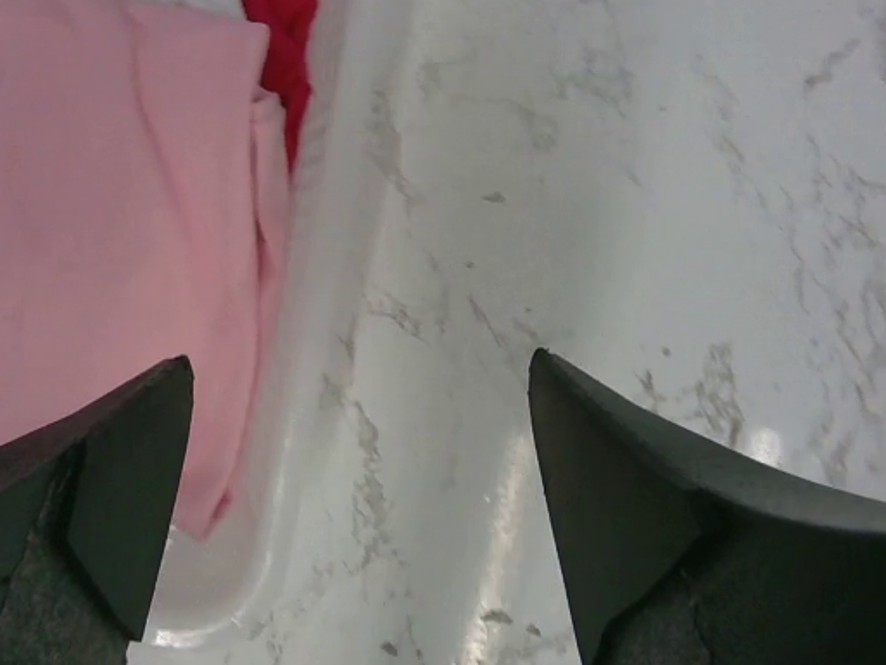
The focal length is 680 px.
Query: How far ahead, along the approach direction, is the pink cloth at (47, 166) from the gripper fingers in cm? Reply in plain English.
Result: 13.6 cm.
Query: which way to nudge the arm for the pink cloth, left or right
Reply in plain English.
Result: Confirmed: left.
